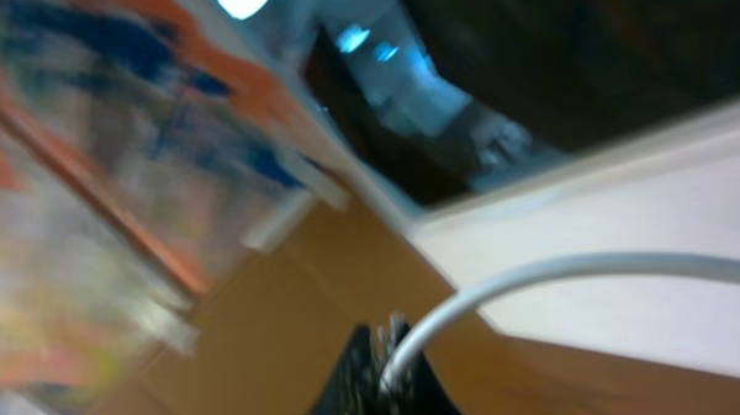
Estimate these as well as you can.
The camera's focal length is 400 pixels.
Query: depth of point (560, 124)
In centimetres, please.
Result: 52.1cm
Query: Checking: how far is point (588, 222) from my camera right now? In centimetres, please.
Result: 54.2cm
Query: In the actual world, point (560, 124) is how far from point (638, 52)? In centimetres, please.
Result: 12.8cm
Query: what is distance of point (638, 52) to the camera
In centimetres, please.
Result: 40.6cm
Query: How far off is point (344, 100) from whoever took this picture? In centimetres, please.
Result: 84.4cm
